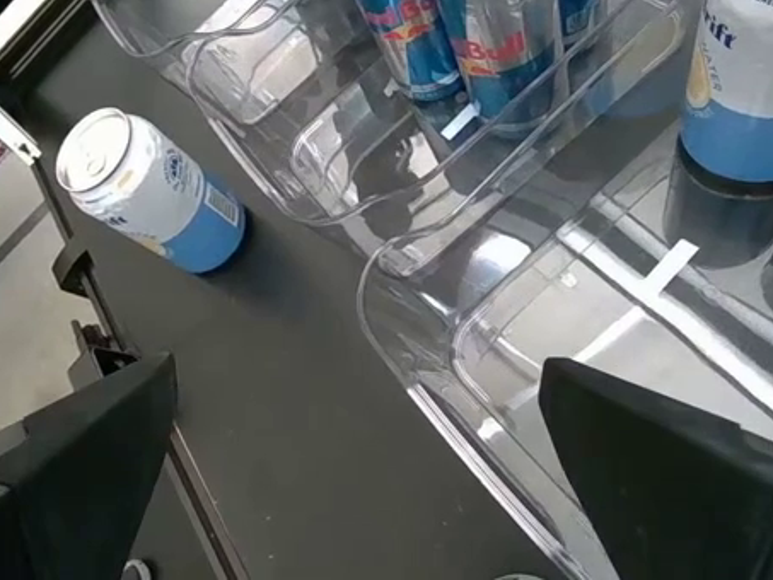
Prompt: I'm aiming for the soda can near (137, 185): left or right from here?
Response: left

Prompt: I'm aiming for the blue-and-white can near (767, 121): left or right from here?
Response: right

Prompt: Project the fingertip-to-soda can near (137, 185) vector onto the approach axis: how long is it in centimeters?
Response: 21.4 centimeters

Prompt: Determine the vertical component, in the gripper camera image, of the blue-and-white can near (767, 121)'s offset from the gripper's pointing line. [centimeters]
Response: up 3.6 centimeters

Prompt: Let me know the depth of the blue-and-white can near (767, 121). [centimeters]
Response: 22.1 centimeters

